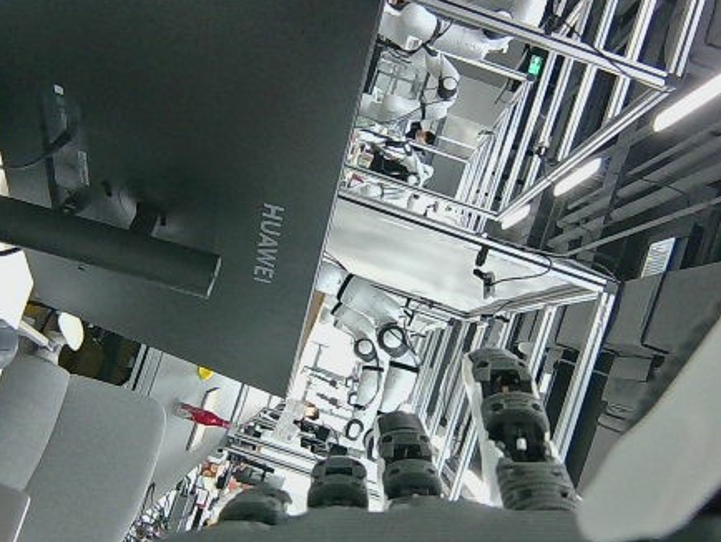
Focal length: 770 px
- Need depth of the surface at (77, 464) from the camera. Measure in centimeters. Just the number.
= 175.7
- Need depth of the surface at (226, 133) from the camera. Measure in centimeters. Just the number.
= 63.0
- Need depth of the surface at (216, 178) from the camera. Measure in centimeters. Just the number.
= 66.7
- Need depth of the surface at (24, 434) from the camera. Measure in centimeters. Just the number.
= 171.7
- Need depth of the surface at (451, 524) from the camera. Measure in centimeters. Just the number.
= 11.5
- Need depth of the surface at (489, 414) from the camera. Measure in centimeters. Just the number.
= 19.9
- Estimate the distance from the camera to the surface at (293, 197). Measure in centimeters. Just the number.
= 66.1
